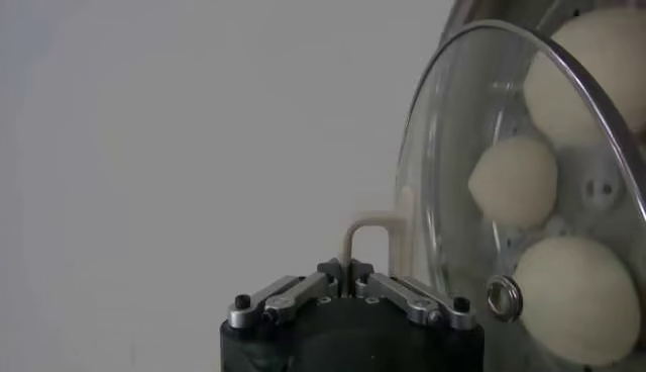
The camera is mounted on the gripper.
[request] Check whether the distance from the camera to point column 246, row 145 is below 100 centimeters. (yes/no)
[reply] yes
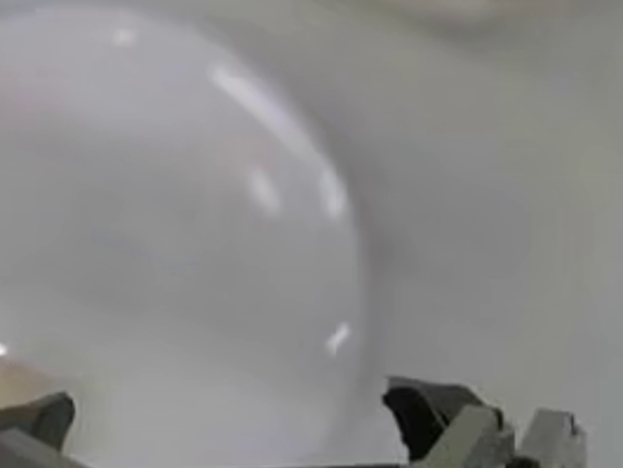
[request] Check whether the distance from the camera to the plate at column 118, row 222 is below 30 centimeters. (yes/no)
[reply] no
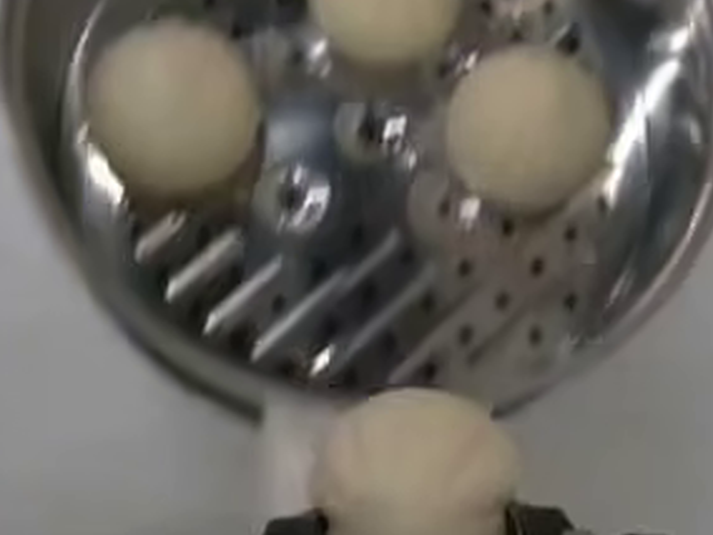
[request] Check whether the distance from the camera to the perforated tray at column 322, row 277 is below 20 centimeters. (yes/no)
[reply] no
